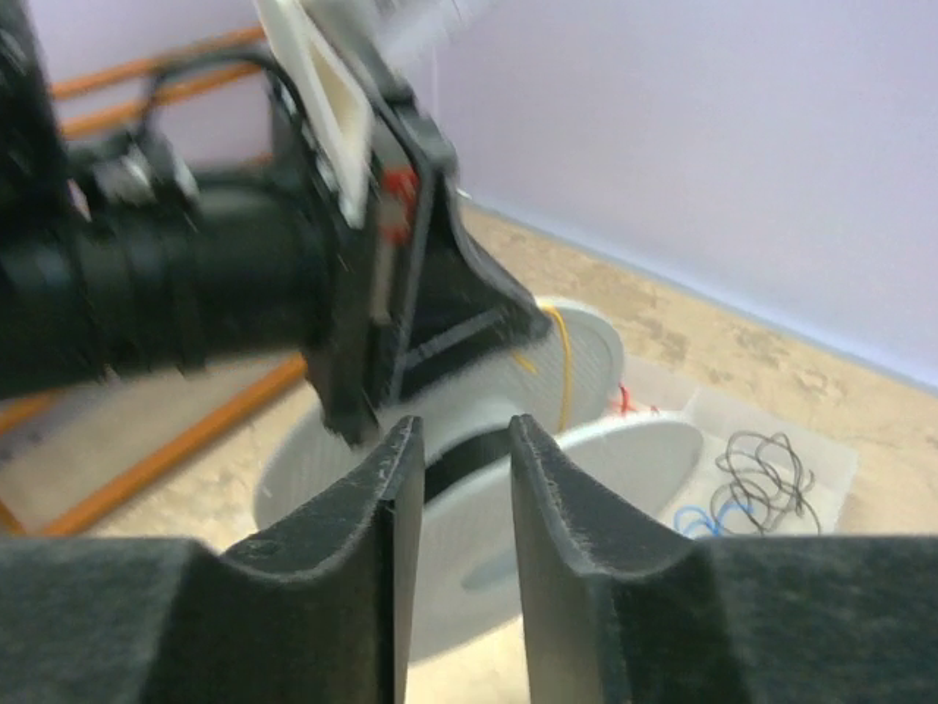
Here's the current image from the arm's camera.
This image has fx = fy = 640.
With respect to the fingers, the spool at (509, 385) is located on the right.
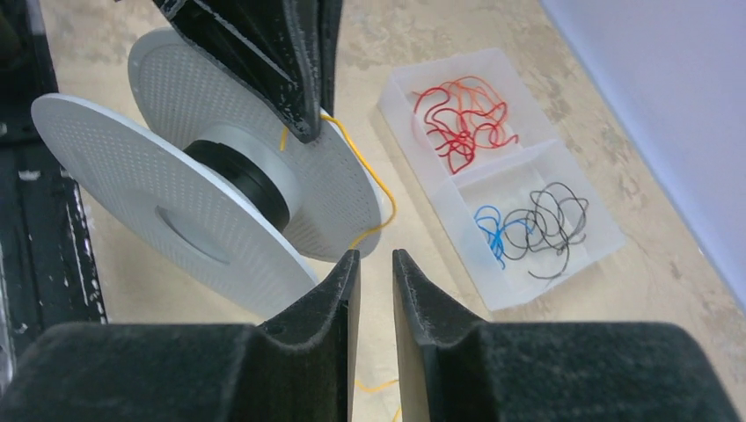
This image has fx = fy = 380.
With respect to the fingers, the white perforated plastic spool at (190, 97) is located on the left.
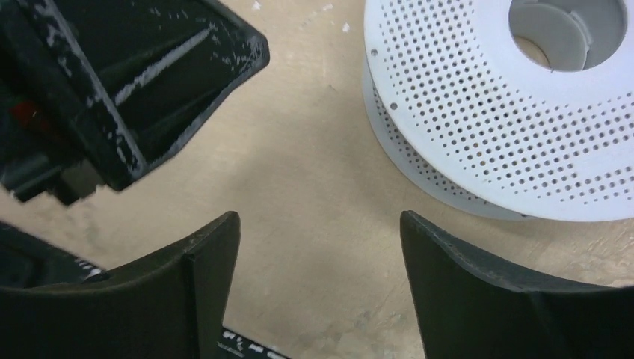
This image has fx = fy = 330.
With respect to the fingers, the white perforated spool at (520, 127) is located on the right.
